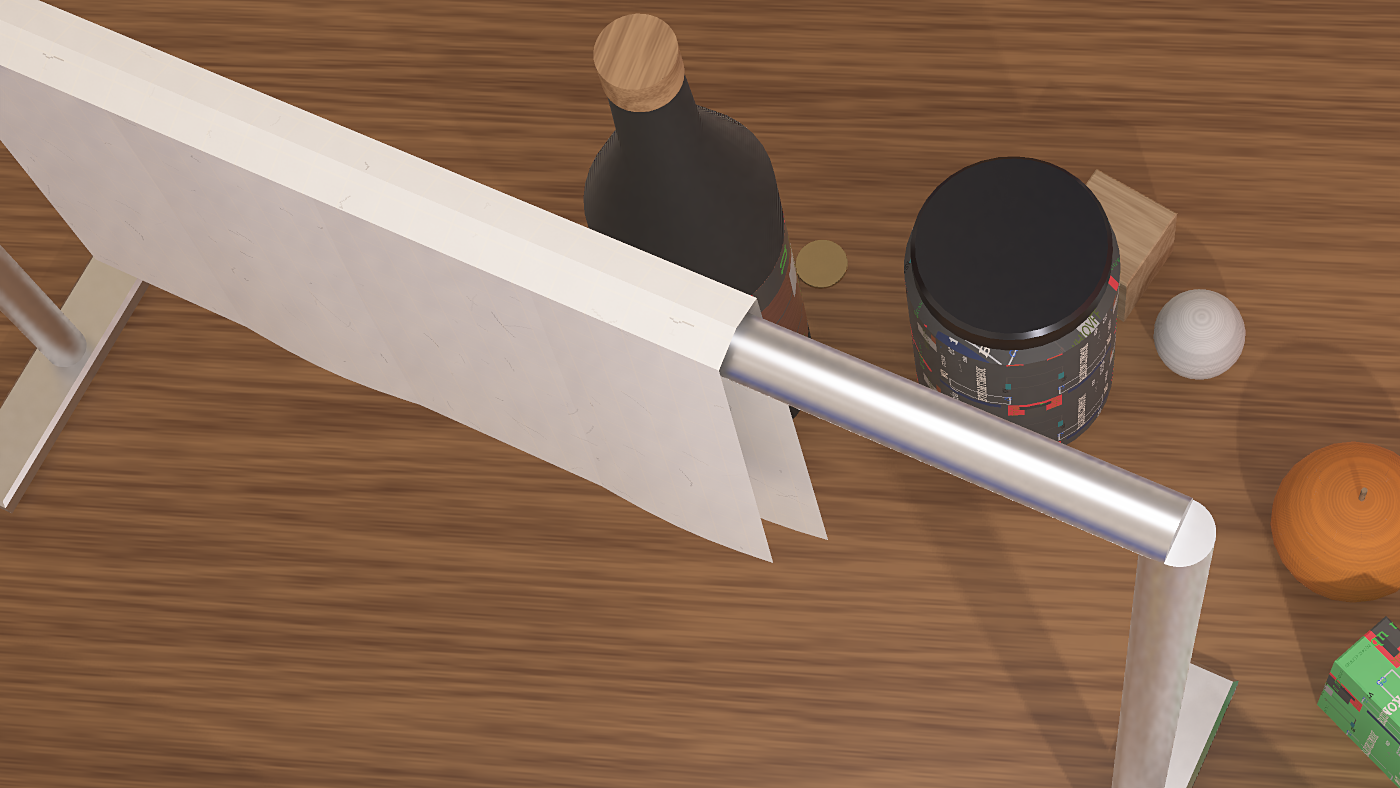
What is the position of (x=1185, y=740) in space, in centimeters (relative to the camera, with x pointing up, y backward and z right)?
(-14.5, -106.8, 20.4)

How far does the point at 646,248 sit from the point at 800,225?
0.749ft

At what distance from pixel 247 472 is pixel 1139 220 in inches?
16.65

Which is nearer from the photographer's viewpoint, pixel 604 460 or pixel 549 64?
pixel 604 460

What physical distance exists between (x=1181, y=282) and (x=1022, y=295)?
16.9 centimetres

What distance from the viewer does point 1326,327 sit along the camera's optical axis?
3.735 ft

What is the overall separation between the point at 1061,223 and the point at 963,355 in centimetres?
6.6

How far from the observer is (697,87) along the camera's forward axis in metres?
1.222

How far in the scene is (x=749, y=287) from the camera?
1.008 metres

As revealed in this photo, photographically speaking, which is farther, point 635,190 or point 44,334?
point 44,334

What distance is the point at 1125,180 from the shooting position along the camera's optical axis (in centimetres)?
117.6

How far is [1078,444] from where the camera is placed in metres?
1.133

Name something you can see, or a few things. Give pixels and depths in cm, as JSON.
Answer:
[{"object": "jar", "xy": [1015, 294], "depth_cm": 101.3}, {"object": "coin", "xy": [821, 264], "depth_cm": 117.8}]

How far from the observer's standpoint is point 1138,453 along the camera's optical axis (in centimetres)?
112.8

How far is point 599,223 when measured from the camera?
38.73 inches

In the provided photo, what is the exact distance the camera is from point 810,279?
1.176 m

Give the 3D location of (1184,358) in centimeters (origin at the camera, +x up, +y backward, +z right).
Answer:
(1.5, -111.0, 21.1)

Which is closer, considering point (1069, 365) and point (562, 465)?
point (562, 465)
